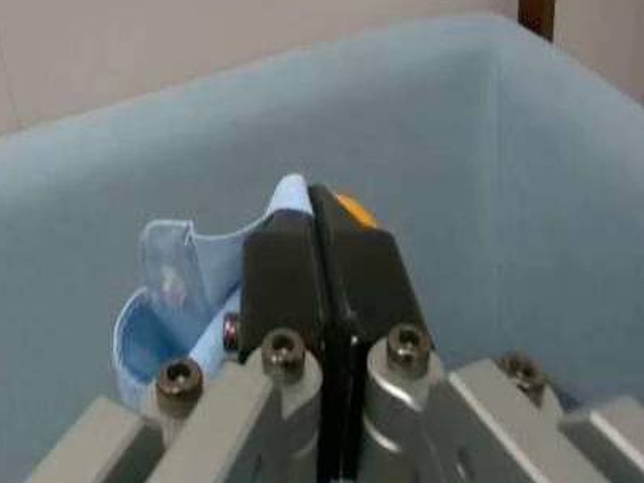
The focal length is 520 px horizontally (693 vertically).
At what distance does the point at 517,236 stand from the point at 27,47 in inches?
23.53

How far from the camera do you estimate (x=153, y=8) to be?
1.764 ft

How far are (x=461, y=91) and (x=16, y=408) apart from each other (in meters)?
0.575

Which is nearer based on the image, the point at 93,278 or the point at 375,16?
the point at 93,278

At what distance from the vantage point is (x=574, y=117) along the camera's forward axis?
24.60 inches

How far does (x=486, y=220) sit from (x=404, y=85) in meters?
0.191

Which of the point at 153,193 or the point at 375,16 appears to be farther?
the point at 375,16

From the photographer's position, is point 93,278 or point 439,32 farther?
point 439,32

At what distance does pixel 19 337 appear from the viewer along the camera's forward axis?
464 millimetres

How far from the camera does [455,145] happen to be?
0.677m

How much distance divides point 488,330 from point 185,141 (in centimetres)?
48.4

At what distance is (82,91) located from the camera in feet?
1.681

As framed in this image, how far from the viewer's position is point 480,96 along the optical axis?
683mm

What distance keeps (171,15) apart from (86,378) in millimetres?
307

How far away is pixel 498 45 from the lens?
0.693 metres

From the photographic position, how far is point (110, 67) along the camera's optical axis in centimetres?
52.4

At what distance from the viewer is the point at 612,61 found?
3.148 ft

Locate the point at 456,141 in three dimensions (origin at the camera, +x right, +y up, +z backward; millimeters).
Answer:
(167, 96, -677)

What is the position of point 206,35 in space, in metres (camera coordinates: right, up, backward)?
(-0.134, 0.178, -0.581)

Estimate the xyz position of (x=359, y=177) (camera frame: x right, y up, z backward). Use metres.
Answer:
(0.042, 0.056, -0.619)

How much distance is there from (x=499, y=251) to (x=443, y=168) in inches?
4.85
